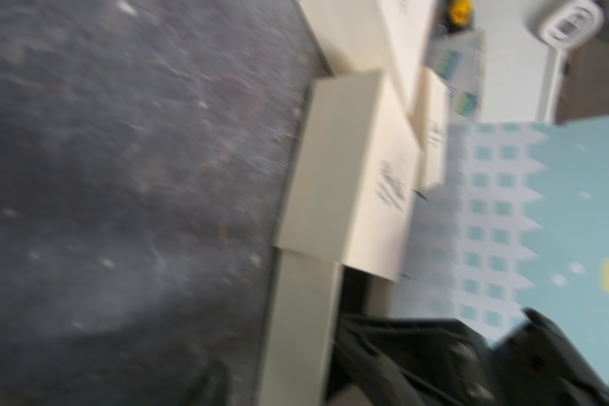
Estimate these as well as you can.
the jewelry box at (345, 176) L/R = right
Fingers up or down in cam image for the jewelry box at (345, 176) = up
